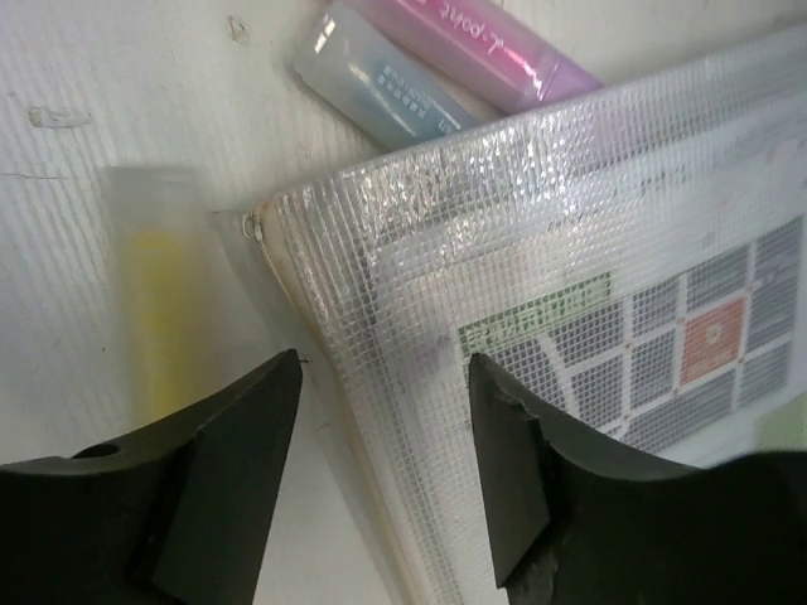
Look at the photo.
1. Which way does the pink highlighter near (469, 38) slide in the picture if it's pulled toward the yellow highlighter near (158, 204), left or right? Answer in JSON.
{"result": "left"}
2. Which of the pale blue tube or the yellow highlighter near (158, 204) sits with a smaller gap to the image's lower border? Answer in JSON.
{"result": "the yellow highlighter"}
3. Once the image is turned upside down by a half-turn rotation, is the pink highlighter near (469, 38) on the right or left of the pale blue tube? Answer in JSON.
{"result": "left"}
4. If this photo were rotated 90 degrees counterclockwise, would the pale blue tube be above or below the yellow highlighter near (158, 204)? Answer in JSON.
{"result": "above"}
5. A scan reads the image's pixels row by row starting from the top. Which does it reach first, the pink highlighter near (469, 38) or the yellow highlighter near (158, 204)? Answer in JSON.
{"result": "the pink highlighter"}
